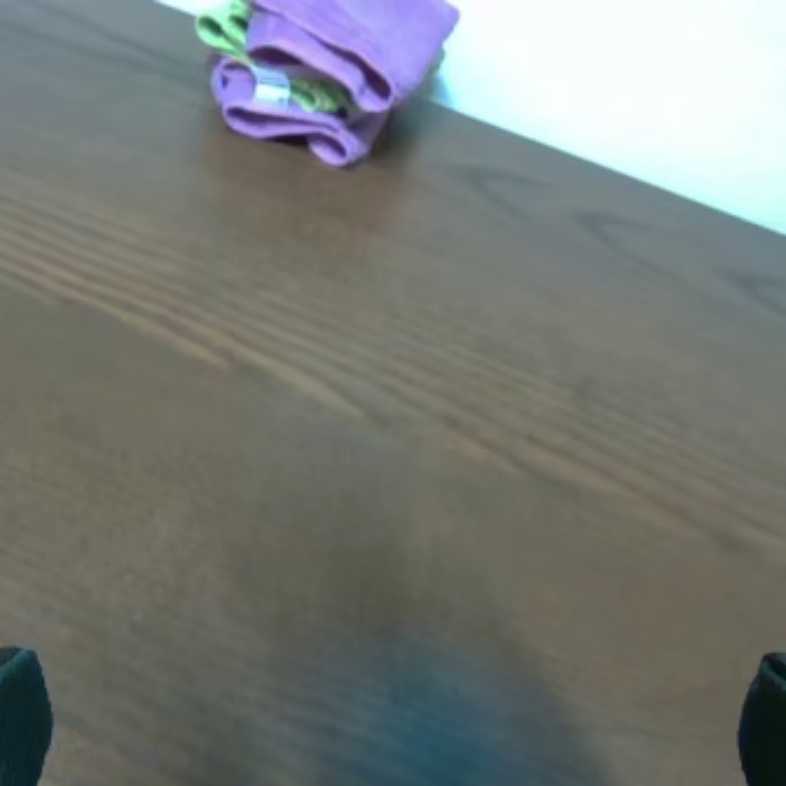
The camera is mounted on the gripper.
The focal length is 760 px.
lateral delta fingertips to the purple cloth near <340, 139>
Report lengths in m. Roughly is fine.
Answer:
That's 0.03 m left.
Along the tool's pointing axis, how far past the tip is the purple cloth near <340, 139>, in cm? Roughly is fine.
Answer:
41 cm or so.
